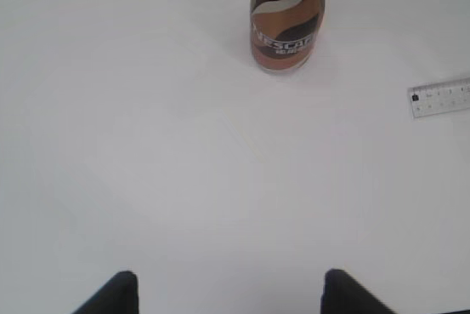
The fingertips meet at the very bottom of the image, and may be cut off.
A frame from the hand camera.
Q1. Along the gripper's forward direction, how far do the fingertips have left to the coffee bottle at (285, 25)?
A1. 23.0 centimetres

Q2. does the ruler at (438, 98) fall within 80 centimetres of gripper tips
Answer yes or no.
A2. Yes

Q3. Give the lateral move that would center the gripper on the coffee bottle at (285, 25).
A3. Right: 4.2 centimetres

